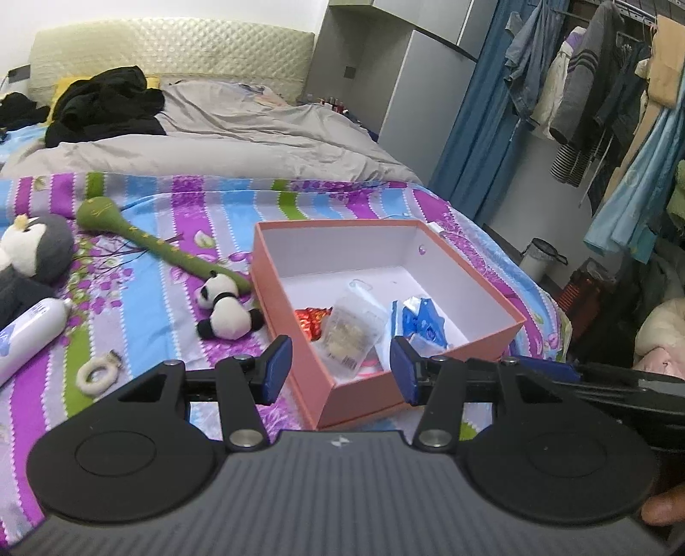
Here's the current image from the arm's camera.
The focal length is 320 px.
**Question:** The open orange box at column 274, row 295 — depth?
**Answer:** 0.41 meters.

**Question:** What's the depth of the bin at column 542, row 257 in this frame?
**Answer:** 1.85 meters.

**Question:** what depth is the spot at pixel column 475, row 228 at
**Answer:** 0.85 meters.

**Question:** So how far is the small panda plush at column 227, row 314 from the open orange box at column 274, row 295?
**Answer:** 0.08 meters.

